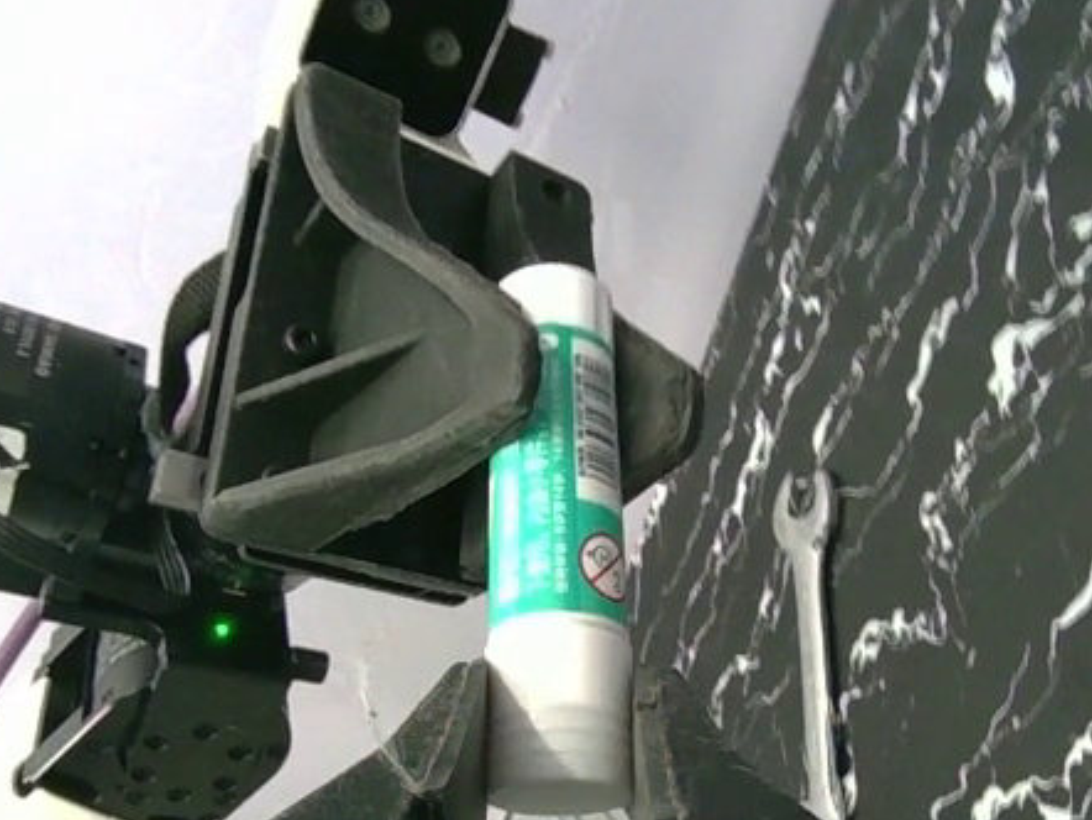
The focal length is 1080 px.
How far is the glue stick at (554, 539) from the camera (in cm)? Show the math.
True size ~ 1.8 cm
Endpoints: (490, 539), (621, 539)
Apparent size = 621 - 490 = 131 px
Distance from the camera = focal length * true size / apparent size = 1080 * 1.8 / 131 = 14.8 cm
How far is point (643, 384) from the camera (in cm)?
16.9
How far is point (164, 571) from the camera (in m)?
0.293
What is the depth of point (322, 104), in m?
0.213
